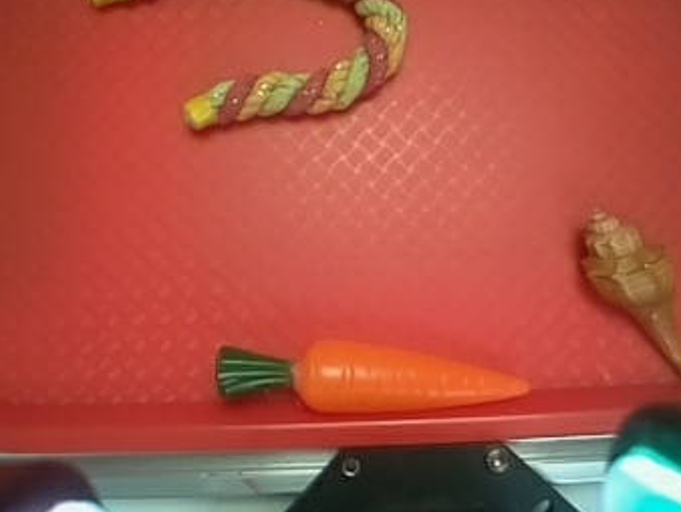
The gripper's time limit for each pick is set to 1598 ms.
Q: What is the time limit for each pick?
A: The time limit for each pick is 1598 ms.
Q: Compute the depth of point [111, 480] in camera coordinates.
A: About 283mm.
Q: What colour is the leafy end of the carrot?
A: The leafy end of the carrot is dark green.
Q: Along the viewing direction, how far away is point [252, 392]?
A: About 277mm.
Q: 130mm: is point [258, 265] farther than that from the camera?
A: Yes.
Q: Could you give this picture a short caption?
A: Toy carrot, seashell and twisted rope-like piece
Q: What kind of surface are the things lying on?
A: They are lying on a smooth-looking red tray or panel with a faint crosshatched pattern.
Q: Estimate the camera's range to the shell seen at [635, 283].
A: About 261mm.
